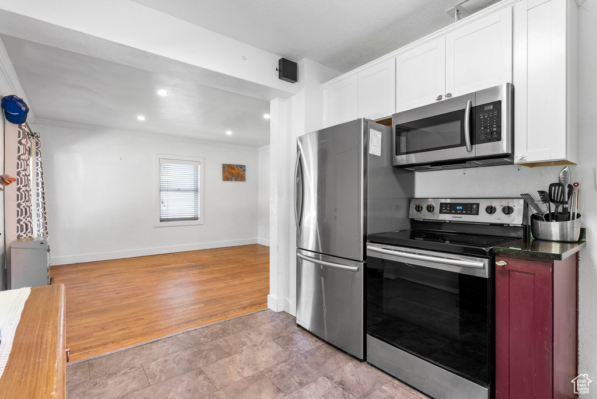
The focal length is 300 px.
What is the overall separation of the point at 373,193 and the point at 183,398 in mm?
1793

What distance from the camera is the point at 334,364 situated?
2.15 metres

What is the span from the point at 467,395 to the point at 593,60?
80.8 inches

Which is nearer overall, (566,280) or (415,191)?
(566,280)

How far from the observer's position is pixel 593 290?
1.75 m

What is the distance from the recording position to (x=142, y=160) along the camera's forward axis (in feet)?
20.3

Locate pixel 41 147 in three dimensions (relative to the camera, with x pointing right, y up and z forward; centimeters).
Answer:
(-425, 86, 498)

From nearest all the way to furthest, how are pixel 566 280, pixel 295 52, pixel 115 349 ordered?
pixel 566 280 → pixel 115 349 → pixel 295 52

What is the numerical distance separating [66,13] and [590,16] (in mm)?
3197

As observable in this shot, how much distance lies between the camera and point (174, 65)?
2.40 m

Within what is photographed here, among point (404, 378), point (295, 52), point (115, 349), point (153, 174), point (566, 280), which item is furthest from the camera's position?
point (153, 174)

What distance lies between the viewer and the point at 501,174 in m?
2.09

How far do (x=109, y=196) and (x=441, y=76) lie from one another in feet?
19.8

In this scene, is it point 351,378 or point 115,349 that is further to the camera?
point 115,349

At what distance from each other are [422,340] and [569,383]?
78cm

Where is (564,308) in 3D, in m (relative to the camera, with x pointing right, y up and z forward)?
(1.37, -0.57, 1.56)

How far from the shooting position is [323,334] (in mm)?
2457

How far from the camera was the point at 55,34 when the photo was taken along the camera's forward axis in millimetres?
1964

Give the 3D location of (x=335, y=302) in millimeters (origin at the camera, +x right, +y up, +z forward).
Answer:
(289, -803, 2354)

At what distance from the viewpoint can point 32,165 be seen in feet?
13.7

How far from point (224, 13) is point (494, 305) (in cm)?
260

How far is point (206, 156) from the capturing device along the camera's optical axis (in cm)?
701

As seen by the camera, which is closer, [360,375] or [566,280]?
[566,280]
